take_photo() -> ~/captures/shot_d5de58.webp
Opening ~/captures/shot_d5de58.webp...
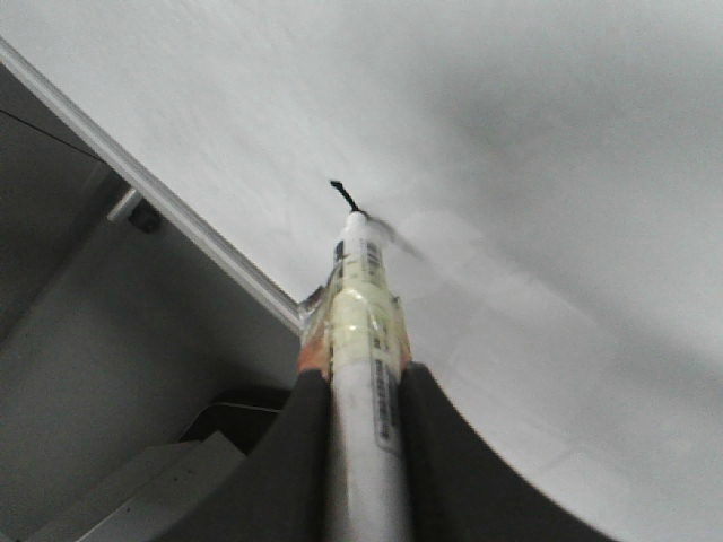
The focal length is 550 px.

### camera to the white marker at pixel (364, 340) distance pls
11.6 cm

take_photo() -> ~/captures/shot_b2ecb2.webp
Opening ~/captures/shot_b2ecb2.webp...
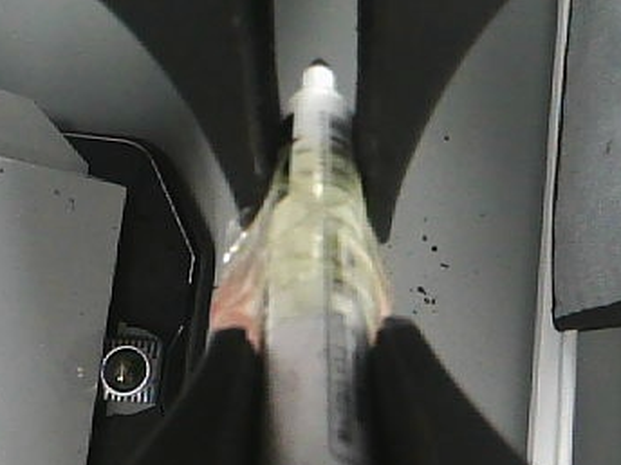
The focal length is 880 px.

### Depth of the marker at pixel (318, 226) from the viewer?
12.9 cm

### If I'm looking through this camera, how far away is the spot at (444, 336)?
108.3 cm

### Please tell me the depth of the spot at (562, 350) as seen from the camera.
66.0 cm

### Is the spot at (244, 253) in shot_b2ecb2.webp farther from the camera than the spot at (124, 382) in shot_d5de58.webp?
no

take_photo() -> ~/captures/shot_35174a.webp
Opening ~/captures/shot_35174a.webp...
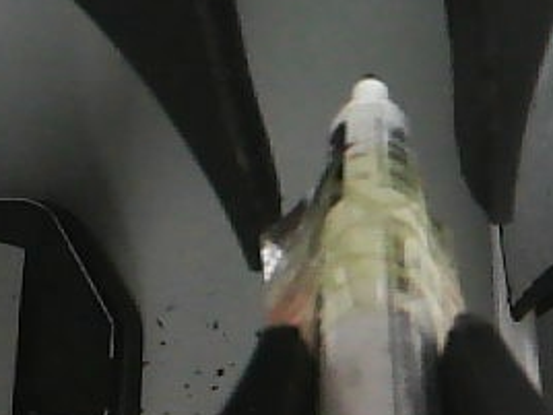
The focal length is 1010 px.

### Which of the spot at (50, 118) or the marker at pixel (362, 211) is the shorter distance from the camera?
the marker at pixel (362, 211)

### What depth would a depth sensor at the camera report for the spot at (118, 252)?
111.9 cm

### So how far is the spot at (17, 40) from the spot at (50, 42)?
3.7 cm

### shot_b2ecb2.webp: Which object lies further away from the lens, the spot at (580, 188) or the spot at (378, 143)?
the spot at (580, 188)

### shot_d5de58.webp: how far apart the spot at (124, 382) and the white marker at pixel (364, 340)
121.5 cm

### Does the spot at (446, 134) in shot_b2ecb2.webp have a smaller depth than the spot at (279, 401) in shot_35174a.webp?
no

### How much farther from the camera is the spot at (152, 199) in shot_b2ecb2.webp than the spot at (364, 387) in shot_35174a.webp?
87.0 cm

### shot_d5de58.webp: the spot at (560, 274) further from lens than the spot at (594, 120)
yes

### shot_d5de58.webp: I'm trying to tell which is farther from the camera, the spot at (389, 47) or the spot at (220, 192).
the spot at (220, 192)

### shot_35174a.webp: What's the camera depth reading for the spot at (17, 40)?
118.9 cm

